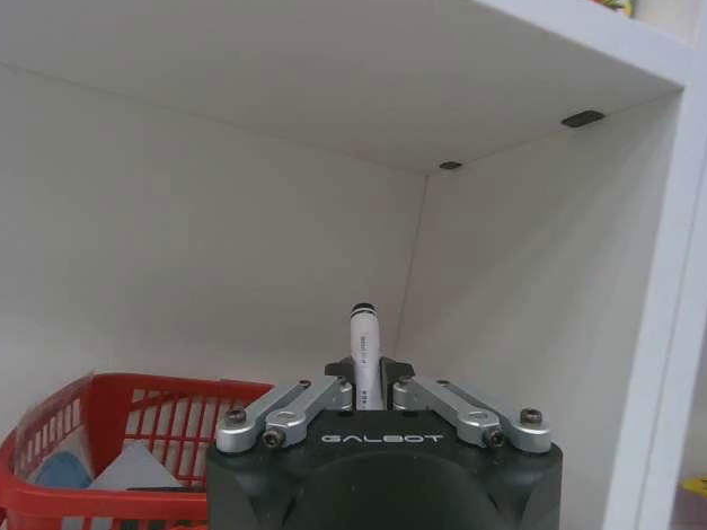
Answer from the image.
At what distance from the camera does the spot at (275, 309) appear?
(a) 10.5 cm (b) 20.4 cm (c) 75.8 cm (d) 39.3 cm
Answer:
d
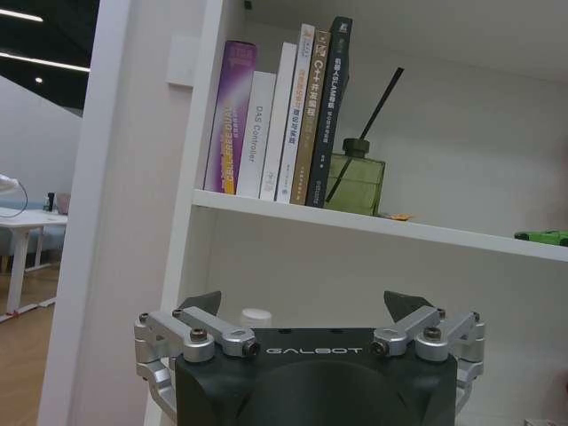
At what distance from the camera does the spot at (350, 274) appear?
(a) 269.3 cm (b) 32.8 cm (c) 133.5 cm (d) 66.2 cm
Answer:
d
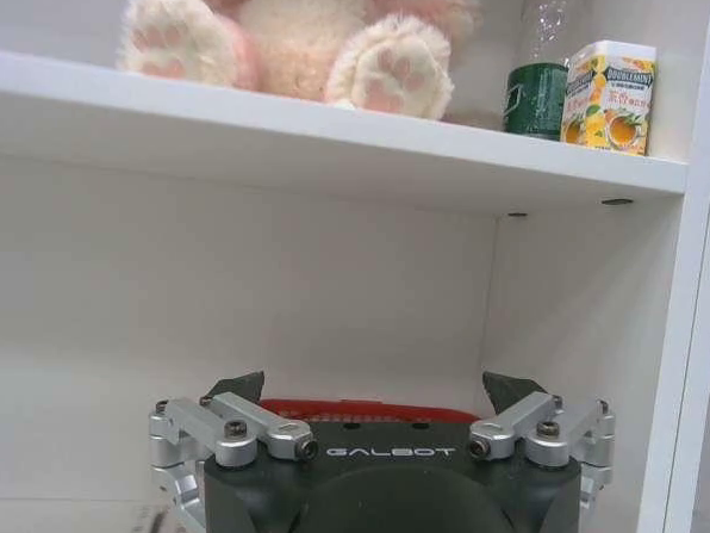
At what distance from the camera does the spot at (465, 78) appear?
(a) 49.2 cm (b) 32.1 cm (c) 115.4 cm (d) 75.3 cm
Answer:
a
